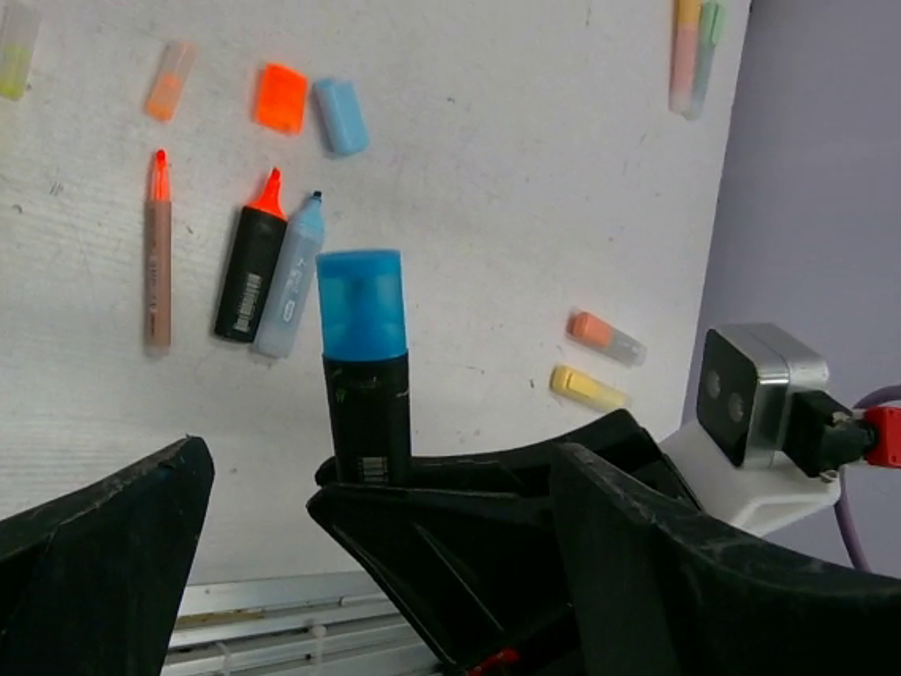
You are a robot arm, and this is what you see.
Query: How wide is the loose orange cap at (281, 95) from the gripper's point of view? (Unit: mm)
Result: 29 mm.
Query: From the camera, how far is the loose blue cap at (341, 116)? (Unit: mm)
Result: 368 mm.
